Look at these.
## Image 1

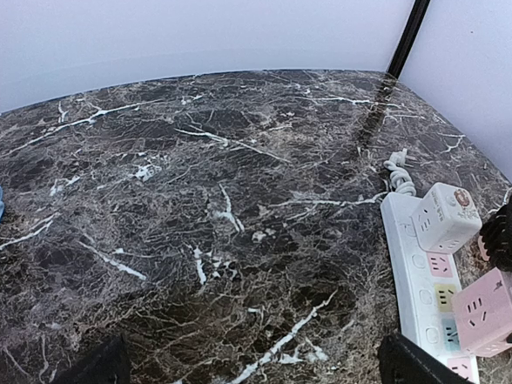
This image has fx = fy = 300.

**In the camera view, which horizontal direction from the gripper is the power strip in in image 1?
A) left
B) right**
B

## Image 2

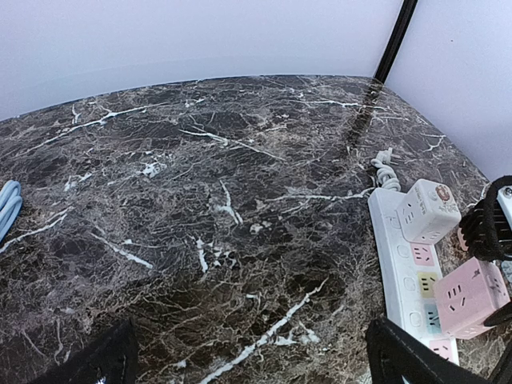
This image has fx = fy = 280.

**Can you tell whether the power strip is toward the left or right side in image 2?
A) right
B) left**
A

